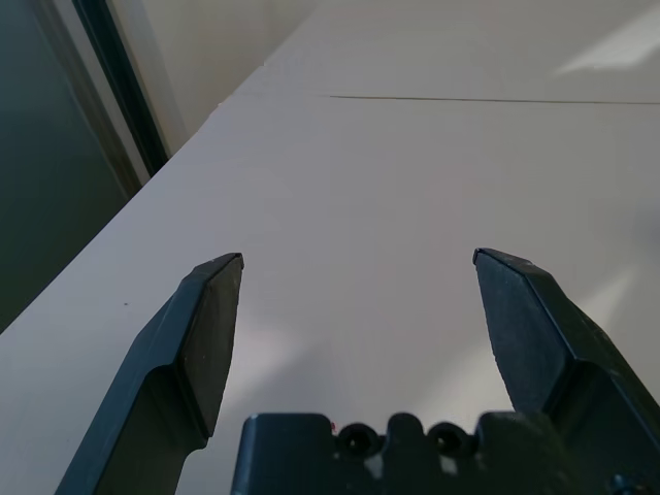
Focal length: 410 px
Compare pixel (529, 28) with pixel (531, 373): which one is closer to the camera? Pixel (531, 373)
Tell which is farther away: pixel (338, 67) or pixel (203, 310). Pixel (338, 67)
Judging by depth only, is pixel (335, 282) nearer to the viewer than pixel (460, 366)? No
